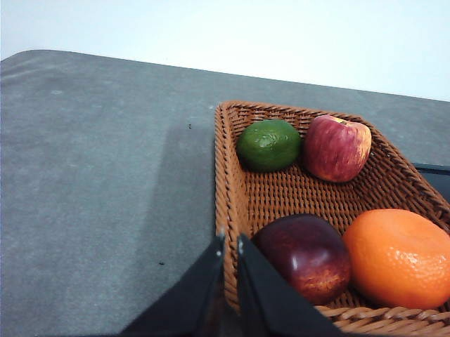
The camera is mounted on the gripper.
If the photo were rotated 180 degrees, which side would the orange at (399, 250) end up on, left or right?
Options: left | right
left
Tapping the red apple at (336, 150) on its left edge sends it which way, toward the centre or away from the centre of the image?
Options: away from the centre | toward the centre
away from the centre
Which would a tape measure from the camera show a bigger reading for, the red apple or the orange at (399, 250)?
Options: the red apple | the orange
the red apple
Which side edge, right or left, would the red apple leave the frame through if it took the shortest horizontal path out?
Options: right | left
right
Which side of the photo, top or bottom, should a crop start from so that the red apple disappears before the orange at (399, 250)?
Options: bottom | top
top
